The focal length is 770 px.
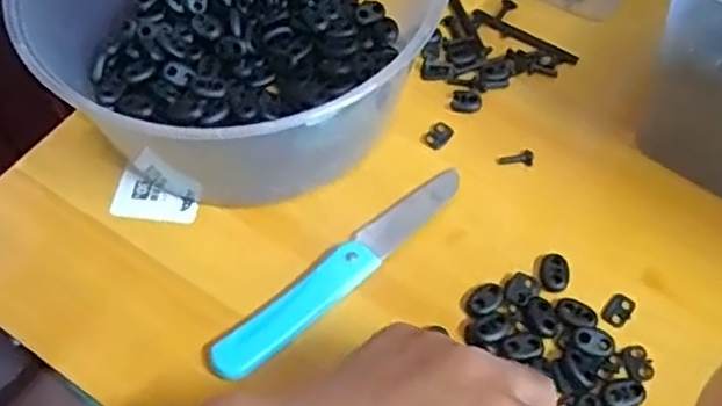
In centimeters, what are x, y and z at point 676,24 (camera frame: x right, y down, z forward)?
(15.3, -8.6, 37.4)

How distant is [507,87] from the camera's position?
0.480m

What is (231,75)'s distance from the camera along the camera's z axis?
468 millimetres

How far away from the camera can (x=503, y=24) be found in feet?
1.678

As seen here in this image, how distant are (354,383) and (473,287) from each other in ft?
0.426

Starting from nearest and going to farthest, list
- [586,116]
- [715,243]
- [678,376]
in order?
1. [678,376]
2. [715,243]
3. [586,116]

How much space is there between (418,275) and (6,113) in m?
0.390

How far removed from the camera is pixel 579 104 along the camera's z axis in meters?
0.476

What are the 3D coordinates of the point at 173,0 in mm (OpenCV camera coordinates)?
(-117, -127, 484)

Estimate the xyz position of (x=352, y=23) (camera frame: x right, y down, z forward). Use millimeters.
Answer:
(-5, -112, 484)

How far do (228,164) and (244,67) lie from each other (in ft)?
0.248

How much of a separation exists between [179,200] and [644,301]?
26.0 cm

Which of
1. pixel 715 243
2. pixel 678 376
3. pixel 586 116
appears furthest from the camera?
pixel 586 116

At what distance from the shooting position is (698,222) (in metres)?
0.435

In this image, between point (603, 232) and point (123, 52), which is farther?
point (123, 52)

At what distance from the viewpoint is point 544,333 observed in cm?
39.1

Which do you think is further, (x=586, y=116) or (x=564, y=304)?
(x=586, y=116)

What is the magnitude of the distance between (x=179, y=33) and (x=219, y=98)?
65 mm

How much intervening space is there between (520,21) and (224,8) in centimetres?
19.4

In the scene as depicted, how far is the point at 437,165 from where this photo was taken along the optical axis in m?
0.450

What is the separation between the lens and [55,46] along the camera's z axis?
16.79 inches

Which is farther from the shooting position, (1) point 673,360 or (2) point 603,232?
(2) point 603,232

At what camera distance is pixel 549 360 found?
1.257 feet
